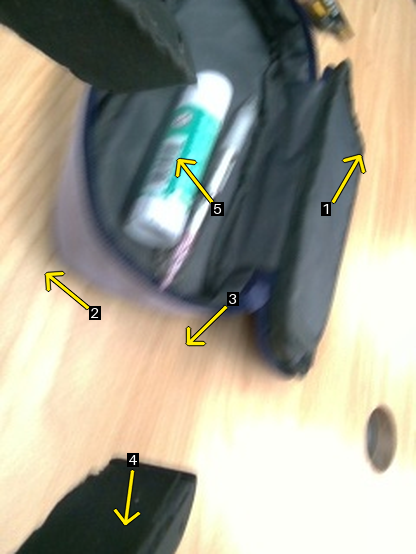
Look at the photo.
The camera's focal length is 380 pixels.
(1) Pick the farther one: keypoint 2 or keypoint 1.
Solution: keypoint 1
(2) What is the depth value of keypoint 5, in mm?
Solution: 174
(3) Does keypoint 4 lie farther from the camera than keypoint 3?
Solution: nope
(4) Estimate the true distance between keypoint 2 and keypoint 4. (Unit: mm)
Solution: 117
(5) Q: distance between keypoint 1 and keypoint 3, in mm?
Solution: 216
